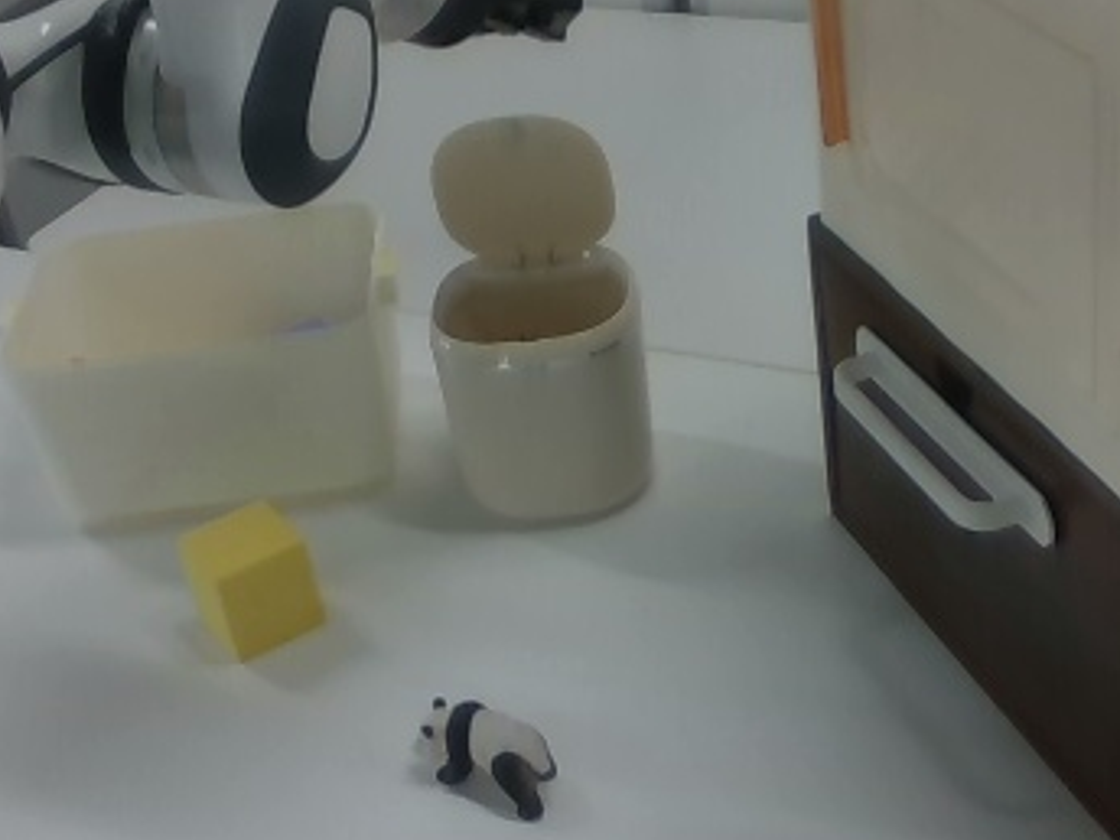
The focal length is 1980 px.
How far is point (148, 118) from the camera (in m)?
0.910
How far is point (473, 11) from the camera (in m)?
1.043
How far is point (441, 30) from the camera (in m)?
1.042
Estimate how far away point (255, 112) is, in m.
0.890
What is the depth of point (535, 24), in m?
1.132
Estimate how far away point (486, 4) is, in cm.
104.9
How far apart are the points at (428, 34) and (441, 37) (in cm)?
1.0
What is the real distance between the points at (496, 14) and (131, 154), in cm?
24.7
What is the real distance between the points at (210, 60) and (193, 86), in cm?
1.6
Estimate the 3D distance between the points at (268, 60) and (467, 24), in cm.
18.5
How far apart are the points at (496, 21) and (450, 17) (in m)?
0.056
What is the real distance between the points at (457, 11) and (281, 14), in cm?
16.3
